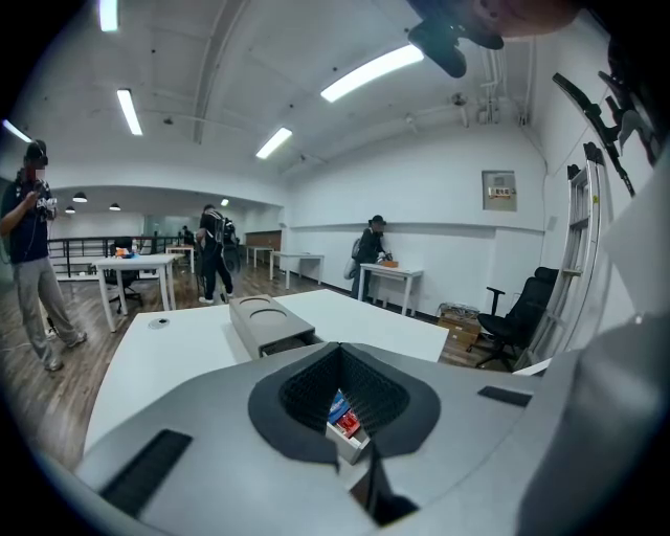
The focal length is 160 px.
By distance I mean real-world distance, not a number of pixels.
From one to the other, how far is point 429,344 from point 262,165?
5209 mm

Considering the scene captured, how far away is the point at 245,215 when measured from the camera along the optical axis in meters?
5.56

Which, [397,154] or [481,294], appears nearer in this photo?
[481,294]

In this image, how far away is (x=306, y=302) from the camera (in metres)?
0.63

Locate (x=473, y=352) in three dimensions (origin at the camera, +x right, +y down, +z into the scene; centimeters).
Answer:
(162.2, 102.7, 139.8)

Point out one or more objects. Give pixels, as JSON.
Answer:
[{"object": "black office chair", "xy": [520, 309]}]

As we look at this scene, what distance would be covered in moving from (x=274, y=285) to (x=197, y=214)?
4163 millimetres

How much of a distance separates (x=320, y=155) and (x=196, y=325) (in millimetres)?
3996

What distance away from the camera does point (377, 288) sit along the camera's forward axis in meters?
2.83

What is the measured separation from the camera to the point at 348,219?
10.335 feet

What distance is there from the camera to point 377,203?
2689 mm

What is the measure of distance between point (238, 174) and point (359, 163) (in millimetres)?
3143

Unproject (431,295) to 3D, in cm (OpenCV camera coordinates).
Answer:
(145.1, 45.5, 220.7)

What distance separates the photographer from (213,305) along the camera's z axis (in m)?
1.95

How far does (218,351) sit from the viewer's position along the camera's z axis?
0.873 ft

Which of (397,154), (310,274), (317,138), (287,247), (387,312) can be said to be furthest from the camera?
(287,247)

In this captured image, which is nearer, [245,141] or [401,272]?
[401,272]

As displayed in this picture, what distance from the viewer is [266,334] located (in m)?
0.25
